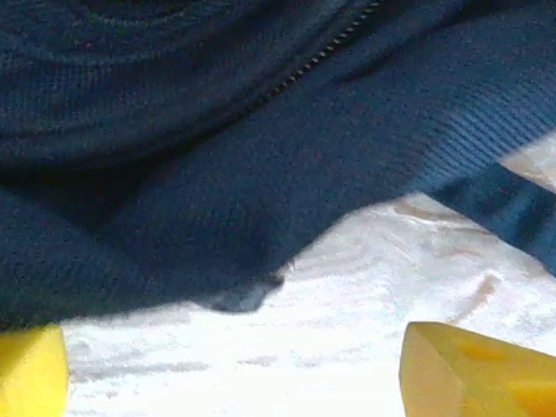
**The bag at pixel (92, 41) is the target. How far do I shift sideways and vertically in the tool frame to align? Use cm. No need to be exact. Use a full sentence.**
The alignment correction needed for the bag at pixel (92, 41) in the gripper frame is 3 centimetres left and 4 centimetres up.

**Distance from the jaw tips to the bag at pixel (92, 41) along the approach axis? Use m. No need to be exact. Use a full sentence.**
The approach depth from the fingertips to the bag at pixel (92, 41) is about 0.04 metres.

